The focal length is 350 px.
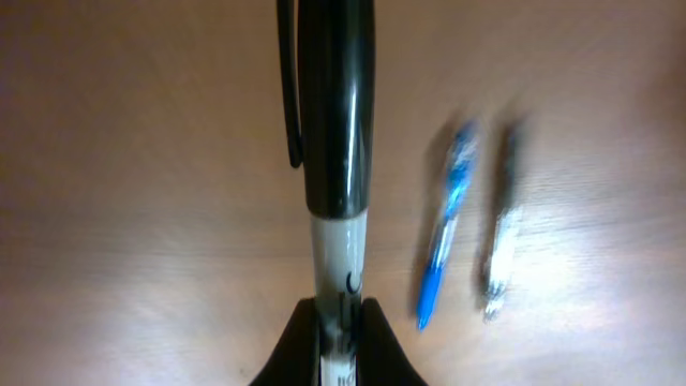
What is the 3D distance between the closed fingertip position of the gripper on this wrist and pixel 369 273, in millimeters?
133

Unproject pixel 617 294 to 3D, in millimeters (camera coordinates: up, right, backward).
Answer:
(-76, 207, -260)

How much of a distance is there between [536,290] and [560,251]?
0.033 m

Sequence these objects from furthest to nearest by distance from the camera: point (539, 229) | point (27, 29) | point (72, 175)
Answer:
point (539, 229) > point (72, 175) > point (27, 29)

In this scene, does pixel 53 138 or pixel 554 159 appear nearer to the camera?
pixel 53 138

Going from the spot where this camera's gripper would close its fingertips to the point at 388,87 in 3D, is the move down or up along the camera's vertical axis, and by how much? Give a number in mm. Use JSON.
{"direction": "up", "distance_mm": 89}

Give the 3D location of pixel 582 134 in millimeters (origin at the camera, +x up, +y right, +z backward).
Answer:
(35, 142, -205)

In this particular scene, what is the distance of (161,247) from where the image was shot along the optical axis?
0.202 meters

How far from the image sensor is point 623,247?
0.243 m

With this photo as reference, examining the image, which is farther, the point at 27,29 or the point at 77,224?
the point at 77,224

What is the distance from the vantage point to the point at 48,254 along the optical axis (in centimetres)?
19.6

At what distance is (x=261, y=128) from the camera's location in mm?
183

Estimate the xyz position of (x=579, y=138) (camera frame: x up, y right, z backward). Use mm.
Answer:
(33, 141, -206)

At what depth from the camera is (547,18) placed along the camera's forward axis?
17.8 centimetres

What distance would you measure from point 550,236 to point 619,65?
10.8 centimetres

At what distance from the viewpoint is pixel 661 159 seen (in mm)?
218

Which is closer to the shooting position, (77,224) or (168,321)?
(77,224)

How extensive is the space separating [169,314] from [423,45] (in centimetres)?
22.0

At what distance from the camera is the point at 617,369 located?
29.5cm

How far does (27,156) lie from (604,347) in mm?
416

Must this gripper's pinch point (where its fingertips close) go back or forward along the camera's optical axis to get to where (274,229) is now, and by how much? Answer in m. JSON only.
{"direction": "forward", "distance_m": 0.111}

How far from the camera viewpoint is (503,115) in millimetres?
195

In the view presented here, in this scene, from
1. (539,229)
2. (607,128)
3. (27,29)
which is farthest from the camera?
(539,229)

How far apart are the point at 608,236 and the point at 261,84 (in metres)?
0.247

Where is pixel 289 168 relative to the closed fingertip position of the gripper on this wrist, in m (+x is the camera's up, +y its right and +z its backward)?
(0.048, -0.029, -0.097)

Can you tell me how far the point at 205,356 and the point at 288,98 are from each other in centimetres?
18.4

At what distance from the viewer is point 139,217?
0.636 ft
